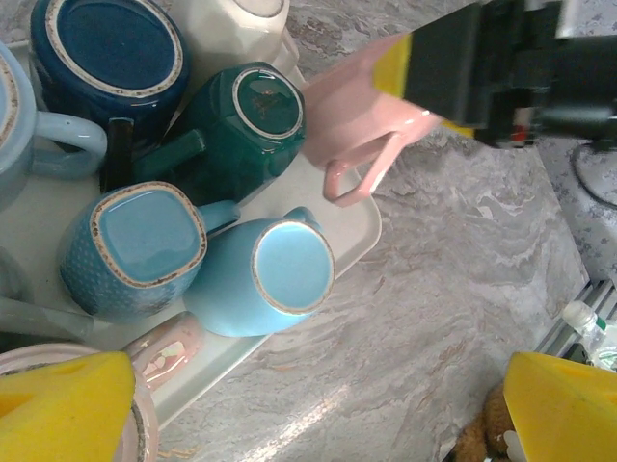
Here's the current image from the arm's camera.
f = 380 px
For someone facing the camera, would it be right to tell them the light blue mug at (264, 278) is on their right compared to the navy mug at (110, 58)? no
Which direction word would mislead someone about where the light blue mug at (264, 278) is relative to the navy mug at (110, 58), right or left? left
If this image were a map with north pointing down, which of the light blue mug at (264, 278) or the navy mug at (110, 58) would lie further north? the light blue mug
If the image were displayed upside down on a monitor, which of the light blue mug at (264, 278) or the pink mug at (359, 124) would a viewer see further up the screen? the light blue mug
